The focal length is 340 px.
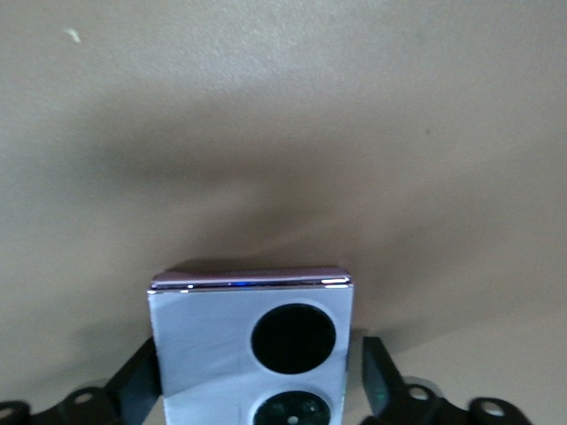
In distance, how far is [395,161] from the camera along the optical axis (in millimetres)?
126

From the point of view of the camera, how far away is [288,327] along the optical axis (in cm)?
12.6

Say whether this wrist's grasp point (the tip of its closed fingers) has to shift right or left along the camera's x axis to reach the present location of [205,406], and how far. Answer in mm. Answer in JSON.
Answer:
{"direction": "left", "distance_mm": 21}

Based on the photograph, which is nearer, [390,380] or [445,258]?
[390,380]

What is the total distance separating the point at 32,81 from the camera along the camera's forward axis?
0.11m

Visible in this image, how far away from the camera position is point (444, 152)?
126 millimetres

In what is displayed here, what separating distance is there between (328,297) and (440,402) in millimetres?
47

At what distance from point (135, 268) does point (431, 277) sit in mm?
119

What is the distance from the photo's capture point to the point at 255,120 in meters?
0.12

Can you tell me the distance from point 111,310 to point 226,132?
83mm

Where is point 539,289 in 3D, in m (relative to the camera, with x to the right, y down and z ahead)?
(0.111, 0.032, 0.150)

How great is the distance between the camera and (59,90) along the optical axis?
108 mm

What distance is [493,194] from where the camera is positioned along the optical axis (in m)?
0.13

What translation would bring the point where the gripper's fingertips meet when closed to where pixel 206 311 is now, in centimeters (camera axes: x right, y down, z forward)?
(-1.8, -2.8, -4.2)

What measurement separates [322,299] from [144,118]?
8.7cm

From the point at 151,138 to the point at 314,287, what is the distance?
7.7cm

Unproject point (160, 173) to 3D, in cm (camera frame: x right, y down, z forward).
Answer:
(-4.4, -1.5, 12.0)

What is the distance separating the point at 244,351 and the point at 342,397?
0.05m

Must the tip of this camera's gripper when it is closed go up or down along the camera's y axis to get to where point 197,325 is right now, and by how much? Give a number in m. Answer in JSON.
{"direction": "up", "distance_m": 0.023}

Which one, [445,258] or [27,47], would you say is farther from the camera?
[445,258]

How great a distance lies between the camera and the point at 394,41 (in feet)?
0.37

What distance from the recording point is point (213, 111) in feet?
0.38

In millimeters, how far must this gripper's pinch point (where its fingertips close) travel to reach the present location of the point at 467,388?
100

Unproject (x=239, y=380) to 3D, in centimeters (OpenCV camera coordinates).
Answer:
(-1.8, 6.3, 13.2)

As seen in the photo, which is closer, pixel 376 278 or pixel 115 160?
pixel 115 160
